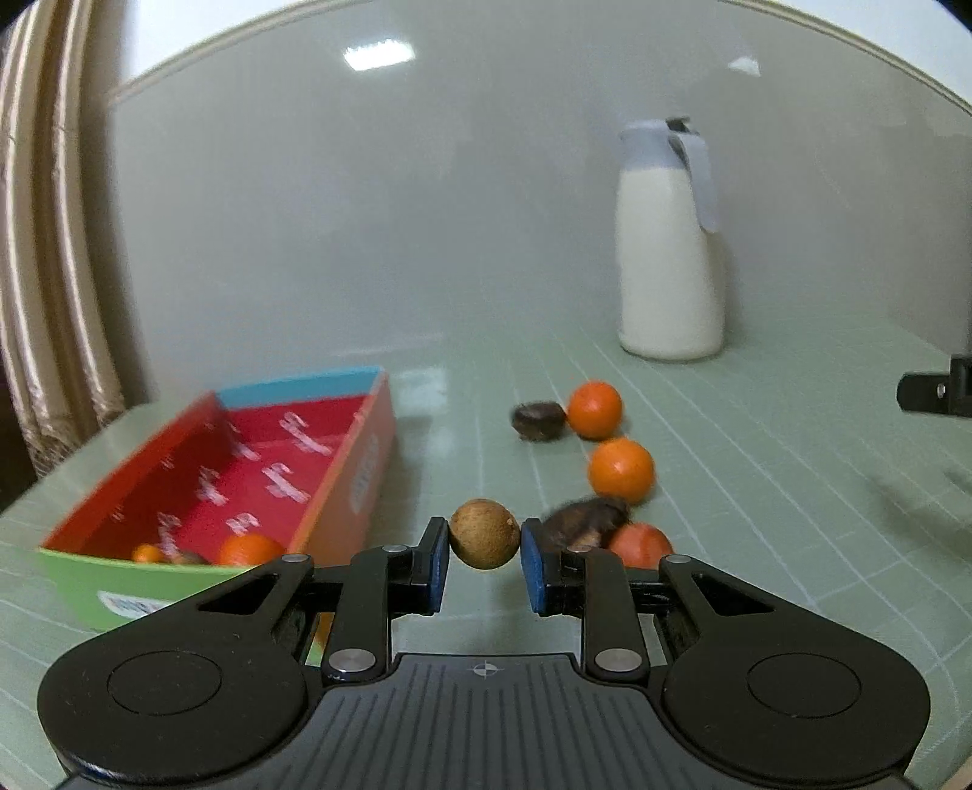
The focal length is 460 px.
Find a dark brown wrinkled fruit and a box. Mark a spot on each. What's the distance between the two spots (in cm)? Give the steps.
Dark brown wrinkled fruit: at (541, 420), depth ≈ 31.7 cm
Box: at (288, 459), depth ≈ 33.5 cm
Difference across the image ≈ 19.6 cm
Depth difference = 33.5 − 31.7 = 1.8 cm
Straight-line distance = √(difference across the image² + depth difference²) = √(19.6² + 1.8²) = 19.7 cm
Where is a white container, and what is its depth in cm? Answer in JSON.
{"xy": [673, 305], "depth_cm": 42.8}
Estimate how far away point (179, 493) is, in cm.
28.1
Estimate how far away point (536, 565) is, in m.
0.107
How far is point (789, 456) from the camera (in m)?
0.263
